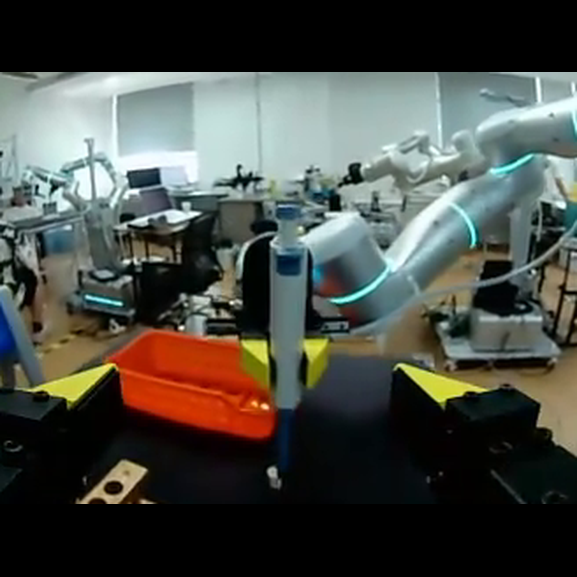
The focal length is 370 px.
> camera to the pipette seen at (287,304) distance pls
0.24 metres.
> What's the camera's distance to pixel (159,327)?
2.62 metres.
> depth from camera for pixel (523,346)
1.93 metres.
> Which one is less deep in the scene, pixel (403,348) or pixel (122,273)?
Pixel (403,348).
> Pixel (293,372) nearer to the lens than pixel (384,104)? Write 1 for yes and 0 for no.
1
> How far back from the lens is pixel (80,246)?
4.08 metres.
